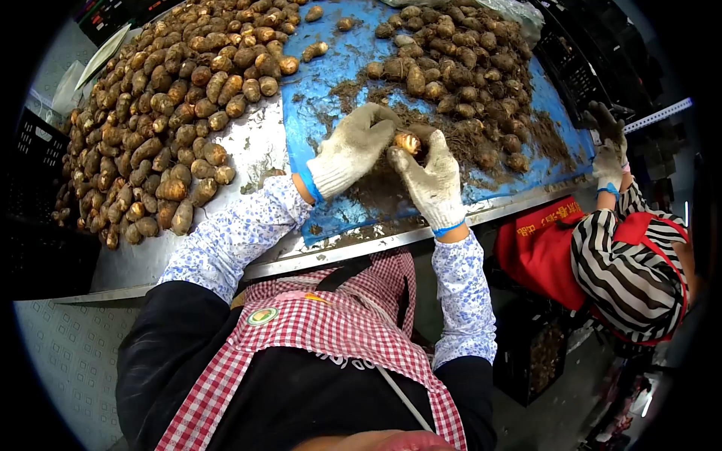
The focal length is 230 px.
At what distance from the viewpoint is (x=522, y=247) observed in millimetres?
588

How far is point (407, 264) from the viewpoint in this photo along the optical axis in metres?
0.626

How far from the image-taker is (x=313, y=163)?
265 millimetres

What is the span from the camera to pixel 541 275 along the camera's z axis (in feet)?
1.589

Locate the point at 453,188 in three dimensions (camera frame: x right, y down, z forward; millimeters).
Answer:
(117, -43, 266)

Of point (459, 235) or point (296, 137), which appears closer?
point (459, 235)

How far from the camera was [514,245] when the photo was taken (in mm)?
654

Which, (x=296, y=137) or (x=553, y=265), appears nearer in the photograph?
(x=296, y=137)

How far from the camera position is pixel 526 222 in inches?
25.84

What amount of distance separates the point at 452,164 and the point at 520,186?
1.069ft

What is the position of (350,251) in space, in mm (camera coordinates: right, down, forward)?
(-10, 44, 361)

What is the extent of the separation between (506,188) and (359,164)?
37.1 cm

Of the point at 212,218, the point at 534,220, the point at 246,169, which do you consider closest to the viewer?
the point at 212,218

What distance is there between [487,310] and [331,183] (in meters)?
0.291

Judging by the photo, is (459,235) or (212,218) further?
(459,235)

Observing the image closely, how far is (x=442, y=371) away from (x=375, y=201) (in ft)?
0.948

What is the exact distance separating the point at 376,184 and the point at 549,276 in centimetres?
54.2

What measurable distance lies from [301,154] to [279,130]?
0.069 metres

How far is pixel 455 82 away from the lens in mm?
367

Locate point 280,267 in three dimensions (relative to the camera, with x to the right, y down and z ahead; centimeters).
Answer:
(-12.3, 7.0, 35.1)

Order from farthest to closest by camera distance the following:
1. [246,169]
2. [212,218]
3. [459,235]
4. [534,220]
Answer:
1. [534,220]
2. [246,169]
3. [459,235]
4. [212,218]

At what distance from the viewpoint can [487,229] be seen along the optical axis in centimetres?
103.3

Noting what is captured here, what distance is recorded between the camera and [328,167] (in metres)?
0.256
